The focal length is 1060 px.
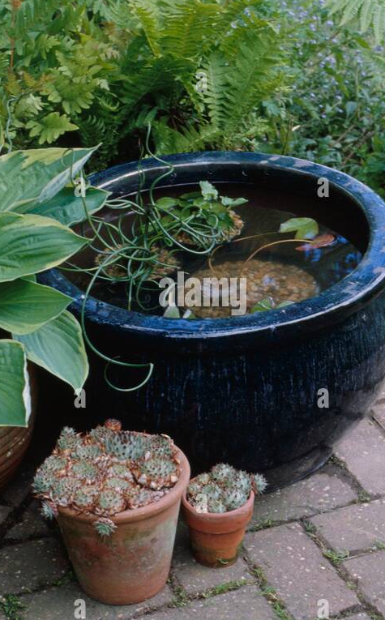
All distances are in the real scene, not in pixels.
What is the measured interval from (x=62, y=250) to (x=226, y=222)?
780 mm

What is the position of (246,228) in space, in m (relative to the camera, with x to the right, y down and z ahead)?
(0.17, -0.25, 3.26)

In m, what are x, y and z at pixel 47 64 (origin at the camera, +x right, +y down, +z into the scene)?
(-0.45, -0.76, 3.30)

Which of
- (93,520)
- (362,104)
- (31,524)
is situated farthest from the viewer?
(362,104)

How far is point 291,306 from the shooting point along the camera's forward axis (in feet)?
8.61

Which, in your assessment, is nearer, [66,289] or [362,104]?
[66,289]

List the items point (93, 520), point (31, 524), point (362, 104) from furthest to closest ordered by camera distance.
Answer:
point (362, 104) > point (31, 524) > point (93, 520)

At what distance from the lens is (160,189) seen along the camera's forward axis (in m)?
3.31

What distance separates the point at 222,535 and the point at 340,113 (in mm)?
2218

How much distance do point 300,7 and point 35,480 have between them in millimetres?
3057

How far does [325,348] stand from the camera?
8.73ft

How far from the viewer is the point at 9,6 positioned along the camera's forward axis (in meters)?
3.33

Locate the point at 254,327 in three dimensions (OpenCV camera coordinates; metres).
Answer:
(0.15, 0.04, 2.56)

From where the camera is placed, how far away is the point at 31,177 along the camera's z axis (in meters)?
2.73

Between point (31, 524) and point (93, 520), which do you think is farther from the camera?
point (31, 524)

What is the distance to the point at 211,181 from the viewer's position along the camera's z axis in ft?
10.9

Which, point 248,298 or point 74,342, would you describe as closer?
point 74,342

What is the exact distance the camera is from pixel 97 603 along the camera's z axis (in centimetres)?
267

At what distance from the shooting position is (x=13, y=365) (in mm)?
2445

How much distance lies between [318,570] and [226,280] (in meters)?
0.87

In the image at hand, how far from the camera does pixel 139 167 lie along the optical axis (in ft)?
10.7

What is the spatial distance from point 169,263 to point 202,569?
909 mm

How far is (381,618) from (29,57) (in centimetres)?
183
